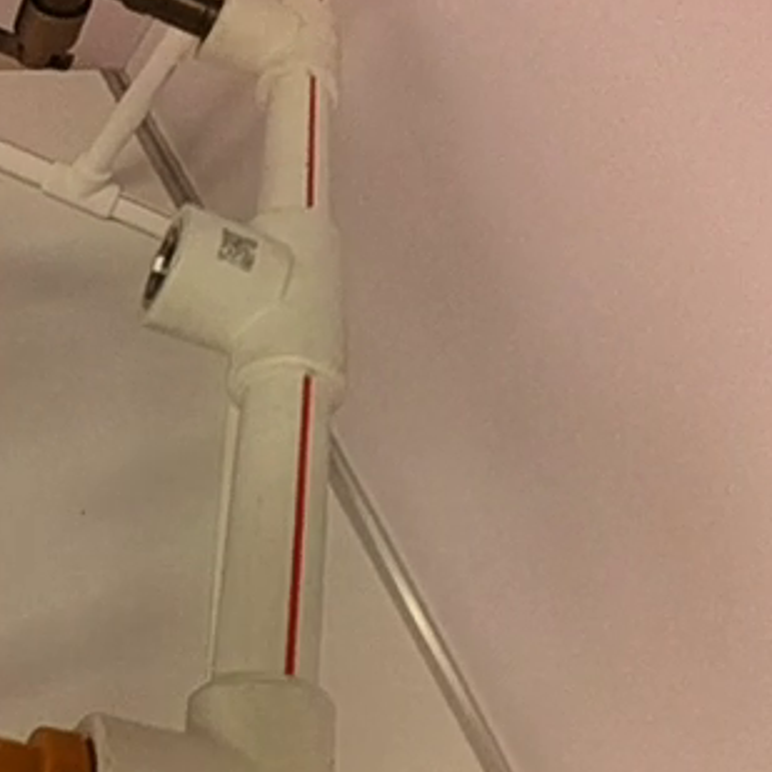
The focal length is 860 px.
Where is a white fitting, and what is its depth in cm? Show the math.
Position in the image: (221, 273)
Endpoints: (155, 259), (273, 306)
Apparent size = √((273 - 155)² + (306 - 259)²) = 127 px
Physical size ≈ 3.6 cm
Distance = focal length · physical size / apparent size = 860 · 3.6 / 127 = 24.4 cm
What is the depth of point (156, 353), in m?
0.74
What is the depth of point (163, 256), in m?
0.23
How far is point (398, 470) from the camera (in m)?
0.78
